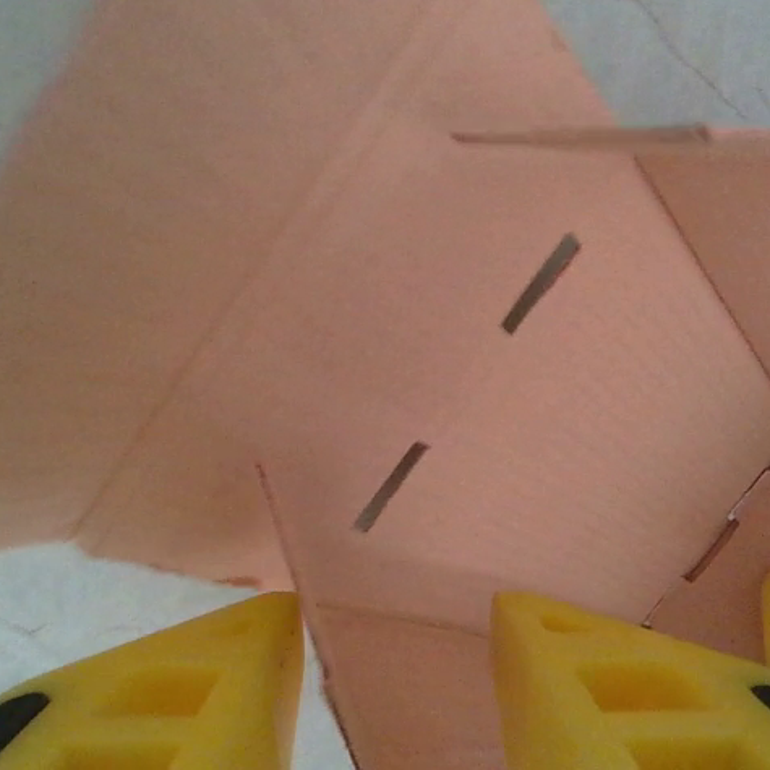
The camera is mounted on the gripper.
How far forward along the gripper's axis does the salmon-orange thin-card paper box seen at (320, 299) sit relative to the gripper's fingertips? 41 millimetres
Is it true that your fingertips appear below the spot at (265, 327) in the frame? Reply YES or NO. YES
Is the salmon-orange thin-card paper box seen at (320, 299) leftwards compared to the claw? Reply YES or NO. YES
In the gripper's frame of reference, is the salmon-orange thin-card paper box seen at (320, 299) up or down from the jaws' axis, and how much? up by 36 millimetres
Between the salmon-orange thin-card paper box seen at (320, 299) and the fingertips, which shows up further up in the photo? the salmon-orange thin-card paper box seen at (320, 299)
